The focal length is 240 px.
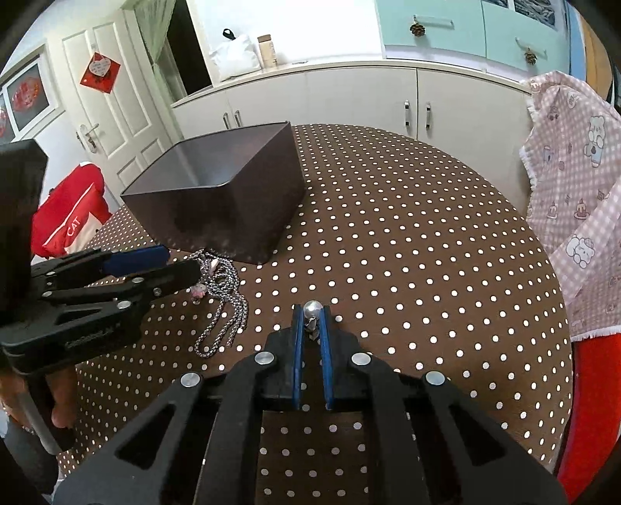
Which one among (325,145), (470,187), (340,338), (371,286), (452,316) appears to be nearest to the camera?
(340,338)

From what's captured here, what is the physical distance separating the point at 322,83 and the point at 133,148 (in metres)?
1.64

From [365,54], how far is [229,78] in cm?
75.7

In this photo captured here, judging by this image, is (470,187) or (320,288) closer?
(320,288)

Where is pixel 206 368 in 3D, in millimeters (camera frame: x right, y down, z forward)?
(-61, 68, 122)

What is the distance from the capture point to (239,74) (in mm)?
1019

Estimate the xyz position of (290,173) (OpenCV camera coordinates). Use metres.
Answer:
(-0.014, -0.064, 0.183)

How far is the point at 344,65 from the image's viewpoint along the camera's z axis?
0.60 metres

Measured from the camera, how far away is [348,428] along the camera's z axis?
9.0 centimetres

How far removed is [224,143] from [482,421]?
254 mm

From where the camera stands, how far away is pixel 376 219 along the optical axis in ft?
0.57

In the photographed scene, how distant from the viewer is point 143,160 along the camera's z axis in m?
1.52

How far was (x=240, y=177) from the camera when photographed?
0.13 m

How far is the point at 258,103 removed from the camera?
0.81 metres

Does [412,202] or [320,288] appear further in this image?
[412,202]

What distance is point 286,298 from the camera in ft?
0.48

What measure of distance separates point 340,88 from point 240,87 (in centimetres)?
41.4

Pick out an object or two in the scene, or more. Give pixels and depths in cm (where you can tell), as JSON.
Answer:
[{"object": "white door", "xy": [104, 116]}, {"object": "red garment", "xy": [73, 209]}, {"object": "small silver ball earring", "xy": [312, 310], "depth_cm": 11.8}]
